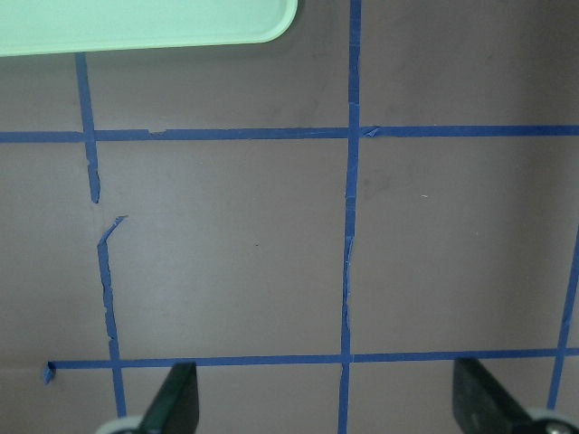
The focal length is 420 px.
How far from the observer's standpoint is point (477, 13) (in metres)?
0.368

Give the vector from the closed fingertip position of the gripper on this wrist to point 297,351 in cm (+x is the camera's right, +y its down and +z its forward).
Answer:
(-0.5, 8.4, 28.9)

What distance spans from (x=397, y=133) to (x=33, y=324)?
412 mm

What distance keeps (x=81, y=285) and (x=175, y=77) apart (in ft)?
0.740

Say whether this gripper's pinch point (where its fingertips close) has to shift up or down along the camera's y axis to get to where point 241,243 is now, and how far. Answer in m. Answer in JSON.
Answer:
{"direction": "up", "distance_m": 0.033}

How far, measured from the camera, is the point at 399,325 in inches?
17.55

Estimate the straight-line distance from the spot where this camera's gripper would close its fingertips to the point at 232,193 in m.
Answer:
0.264

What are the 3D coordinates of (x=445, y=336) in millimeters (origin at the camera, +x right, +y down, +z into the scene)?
(166, 127, 451)

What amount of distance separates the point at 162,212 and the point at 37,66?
6.51 inches

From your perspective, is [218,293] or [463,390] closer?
[463,390]

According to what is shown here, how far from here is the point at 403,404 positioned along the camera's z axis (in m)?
0.472

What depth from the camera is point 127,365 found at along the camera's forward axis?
1.463ft

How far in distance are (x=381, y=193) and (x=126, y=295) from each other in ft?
0.903

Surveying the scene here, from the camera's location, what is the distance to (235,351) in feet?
1.465

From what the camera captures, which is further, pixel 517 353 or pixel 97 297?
pixel 517 353

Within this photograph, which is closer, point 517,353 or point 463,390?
point 463,390

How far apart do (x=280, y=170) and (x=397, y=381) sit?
0.877ft

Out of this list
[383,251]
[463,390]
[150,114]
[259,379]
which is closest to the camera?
[463,390]

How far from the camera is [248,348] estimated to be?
446mm

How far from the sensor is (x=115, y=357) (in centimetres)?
44.3

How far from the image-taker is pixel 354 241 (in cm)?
42.0

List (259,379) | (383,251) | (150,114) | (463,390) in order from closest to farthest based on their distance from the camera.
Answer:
(463,390)
(150,114)
(383,251)
(259,379)

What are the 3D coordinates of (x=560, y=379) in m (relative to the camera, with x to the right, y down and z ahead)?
(0.304, 0.181, 0.470)

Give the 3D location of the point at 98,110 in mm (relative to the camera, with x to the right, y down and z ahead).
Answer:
(-174, -97, 379)

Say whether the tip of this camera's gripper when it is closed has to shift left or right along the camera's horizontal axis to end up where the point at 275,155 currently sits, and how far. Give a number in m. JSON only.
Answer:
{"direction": "left", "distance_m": 0.027}

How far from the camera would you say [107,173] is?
0.393m
